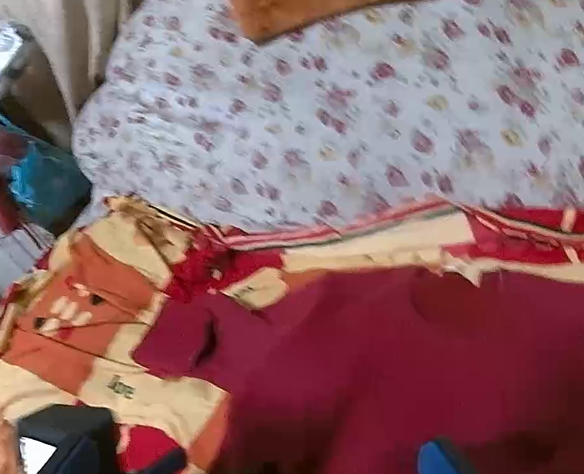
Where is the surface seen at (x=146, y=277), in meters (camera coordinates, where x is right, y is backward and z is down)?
(-0.238, -0.608, 0.061)

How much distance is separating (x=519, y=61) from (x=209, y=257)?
1.781 feet

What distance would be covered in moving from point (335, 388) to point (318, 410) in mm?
26

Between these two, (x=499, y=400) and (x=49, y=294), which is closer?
(x=499, y=400)

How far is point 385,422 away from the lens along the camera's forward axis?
27.4 centimetres

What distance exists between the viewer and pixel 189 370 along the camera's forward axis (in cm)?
41.3

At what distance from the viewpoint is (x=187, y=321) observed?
0.460 m

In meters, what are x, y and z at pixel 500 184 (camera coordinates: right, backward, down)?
(0.254, -0.429, -0.076)

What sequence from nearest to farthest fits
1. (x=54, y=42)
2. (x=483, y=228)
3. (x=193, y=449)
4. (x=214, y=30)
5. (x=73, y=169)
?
(x=193, y=449) < (x=483, y=228) < (x=214, y=30) < (x=54, y=42) < (x=73, y=169)

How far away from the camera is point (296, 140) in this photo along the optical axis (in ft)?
1.879

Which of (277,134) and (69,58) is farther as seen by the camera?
(69,58)

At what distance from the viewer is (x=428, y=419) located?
0.262 m

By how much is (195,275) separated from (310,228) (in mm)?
200

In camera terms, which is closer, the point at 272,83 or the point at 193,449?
the point at 193,449

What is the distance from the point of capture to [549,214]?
0.392 metres

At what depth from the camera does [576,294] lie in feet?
0.974

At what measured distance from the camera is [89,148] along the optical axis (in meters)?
0.824

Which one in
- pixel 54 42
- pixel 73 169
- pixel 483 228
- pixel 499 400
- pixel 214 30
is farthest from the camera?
pixel 73 169

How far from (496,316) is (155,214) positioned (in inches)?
23.70

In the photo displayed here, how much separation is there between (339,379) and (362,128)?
33.3 cm

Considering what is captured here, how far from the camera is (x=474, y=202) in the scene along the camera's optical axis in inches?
17.79

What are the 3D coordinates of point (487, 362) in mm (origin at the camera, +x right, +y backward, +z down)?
(169, -289, 97)

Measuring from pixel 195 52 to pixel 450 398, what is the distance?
62.5 cm
